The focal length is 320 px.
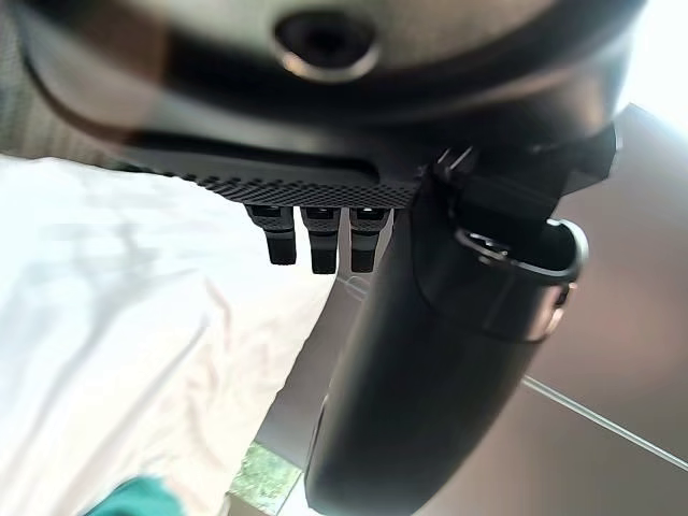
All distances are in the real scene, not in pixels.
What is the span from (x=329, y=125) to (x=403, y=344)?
0.040 m

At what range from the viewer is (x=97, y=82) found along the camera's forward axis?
4.4 centimetres

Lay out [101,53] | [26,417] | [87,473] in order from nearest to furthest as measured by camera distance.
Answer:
[101,53]
[26,417]
[87,473]

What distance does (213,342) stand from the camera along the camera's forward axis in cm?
39.1

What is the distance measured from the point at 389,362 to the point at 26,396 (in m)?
0.268

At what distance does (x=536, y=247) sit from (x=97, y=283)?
1.096ft

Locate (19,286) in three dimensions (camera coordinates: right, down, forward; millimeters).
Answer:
(-243, 11, 232)

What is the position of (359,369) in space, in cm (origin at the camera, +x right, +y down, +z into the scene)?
(0.0, 2.1, 6.8)

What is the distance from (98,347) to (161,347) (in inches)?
2.38

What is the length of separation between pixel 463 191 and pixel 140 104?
2.05 inches

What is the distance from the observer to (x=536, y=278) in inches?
2.06

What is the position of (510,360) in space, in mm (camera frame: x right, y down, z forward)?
(27, 16, 58)

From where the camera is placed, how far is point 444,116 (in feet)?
0.155

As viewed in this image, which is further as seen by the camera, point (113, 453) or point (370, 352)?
point (113, 453)

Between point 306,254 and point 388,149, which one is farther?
point 306,254

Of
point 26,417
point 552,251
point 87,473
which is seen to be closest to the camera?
point 552,251

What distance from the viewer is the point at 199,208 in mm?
431

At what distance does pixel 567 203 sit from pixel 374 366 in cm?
148.6

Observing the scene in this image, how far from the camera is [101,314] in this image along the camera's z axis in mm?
264

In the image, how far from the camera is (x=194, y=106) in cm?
4.7

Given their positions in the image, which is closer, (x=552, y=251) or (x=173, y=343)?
(x=552, y=251)

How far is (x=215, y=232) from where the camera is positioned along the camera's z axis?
0.419 meters

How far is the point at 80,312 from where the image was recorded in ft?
0.832
